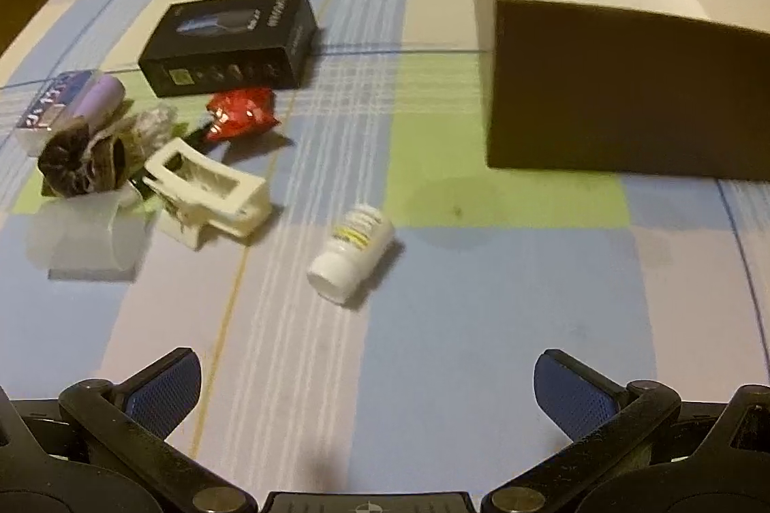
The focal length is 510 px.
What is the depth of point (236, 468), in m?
0.217
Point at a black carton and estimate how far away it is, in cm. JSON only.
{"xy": [223, 43], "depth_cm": 35.5}
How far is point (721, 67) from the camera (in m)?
0.213
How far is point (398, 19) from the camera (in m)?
0.417
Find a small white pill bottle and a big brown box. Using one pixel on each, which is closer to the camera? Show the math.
Small white pill bottle: pixel (356, 246), depth: about 25.5 cm
Big brown box: pixel (643, 37), depth: about 21.2 cm
Compare the depths: 21.2 < 25.5
Closer to the camera: big brown box
